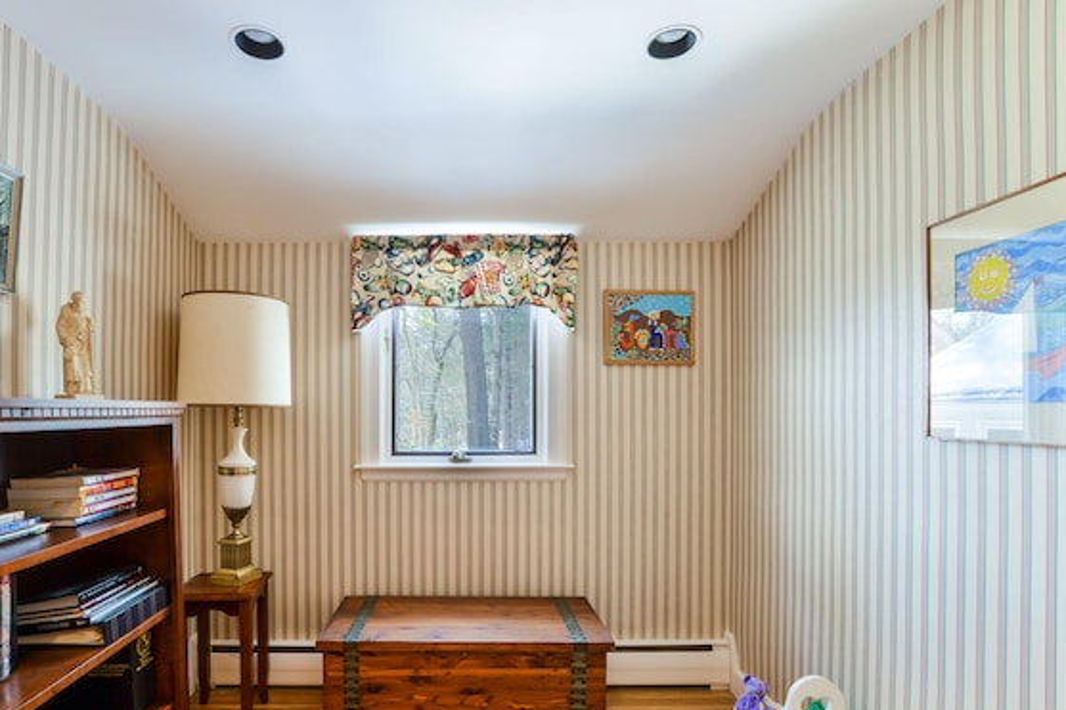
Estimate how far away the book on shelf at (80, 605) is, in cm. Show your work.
Edge pixels: (17, 625), (159, 582)
Real span: about 37.9 cm
Span in pixels = sqrt((159 - 17)^2 + (625 - 582)^2) = 148 px
Focal length: about 570 px
Distance from the camera = focal length * real span / span in pixels = 570 * 37.9 / 148 = 146.0 cm
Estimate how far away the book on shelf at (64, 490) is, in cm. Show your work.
Edge pixels: (6, 492), (138, 485)
Real span: about 33.6 cm
Span in pixels = sqrt((138 - 6)^2 + (492 - 485)^2) = 132 px
Distance from the camera = focal length * real span / span in pixels = 570 * 33.6 / 132 = 145.1 cm
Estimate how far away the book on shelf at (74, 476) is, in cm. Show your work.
Edge pixels: (9, 479), (139, 473)
Real span: about 33.6 cm
Span in pixels = sqrt((139 - 9)^2 + (479 - 473)^2) = 130 px
Distance from the camera = focal length * real span / span in pixels = 570 * 33.6 / 130 = 147.3 cm
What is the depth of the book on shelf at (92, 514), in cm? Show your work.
Edge pixels: (51, 526), (137, 505)
Real span: about 22.8 cm
Span in pixels = sqrt((137 - 51)^2 + (526 - 505)^2) = 89 px
Distance from the camera = focal length * real span / span in pixels = 570 * 22.8 / 89 = 146.0 cm
